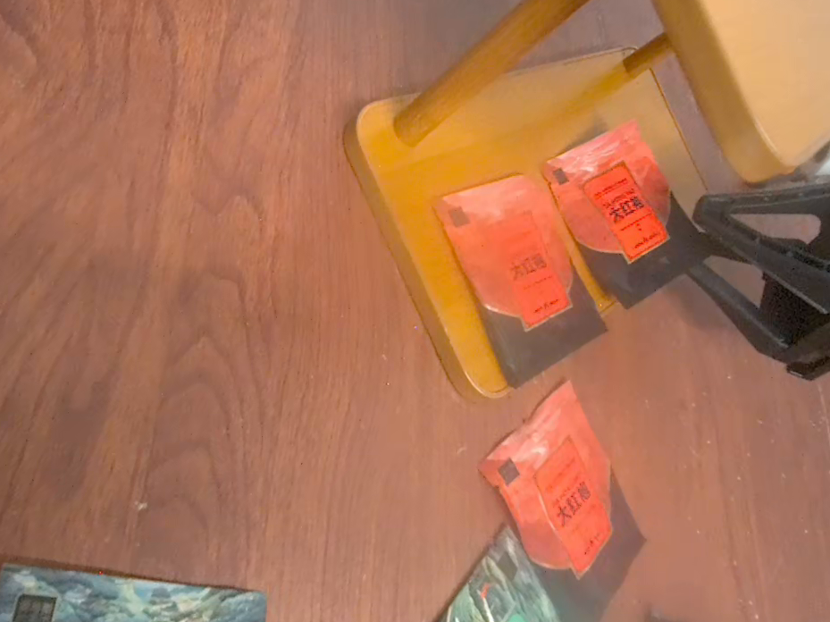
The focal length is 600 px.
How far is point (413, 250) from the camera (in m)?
0.265
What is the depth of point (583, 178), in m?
0.349
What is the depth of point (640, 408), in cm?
34.3
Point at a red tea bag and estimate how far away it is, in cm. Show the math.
Position in the image: (501, 222)
Endpoints: (483, 185), (558, 359)
Size in the image = sqrt((558 - 483)**2 + (359 - 185)**2) = 189 px
True size ~ 8.8 cm
Depth = focal length * true size / size in the image = 600 * 8.8 / 189 = 27.9 cm
